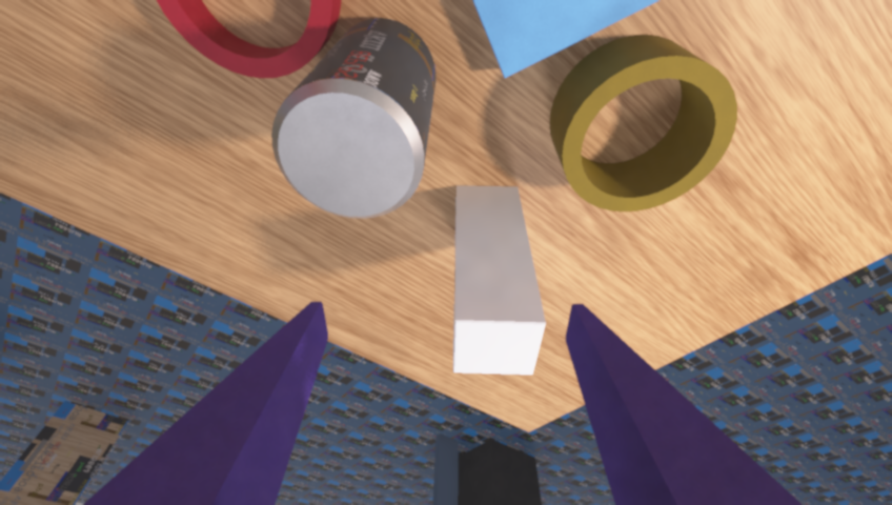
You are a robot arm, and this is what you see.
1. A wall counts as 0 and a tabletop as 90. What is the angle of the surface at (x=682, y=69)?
90 deg
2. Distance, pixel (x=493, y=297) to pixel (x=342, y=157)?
11.1 cm
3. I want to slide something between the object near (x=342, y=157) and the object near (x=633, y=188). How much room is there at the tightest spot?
8.0 cm
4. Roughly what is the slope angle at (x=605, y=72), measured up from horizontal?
90 deg
